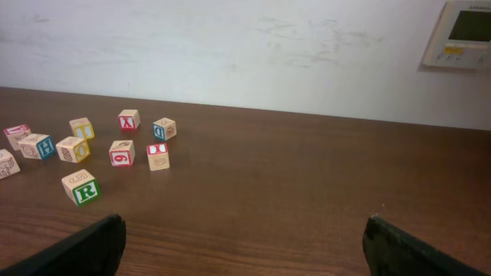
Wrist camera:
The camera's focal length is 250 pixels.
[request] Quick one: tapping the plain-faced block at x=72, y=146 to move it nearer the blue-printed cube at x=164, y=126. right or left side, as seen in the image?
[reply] Left
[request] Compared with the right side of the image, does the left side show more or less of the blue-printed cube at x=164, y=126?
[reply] More
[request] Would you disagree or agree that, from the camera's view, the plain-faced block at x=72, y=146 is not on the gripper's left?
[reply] Disagree
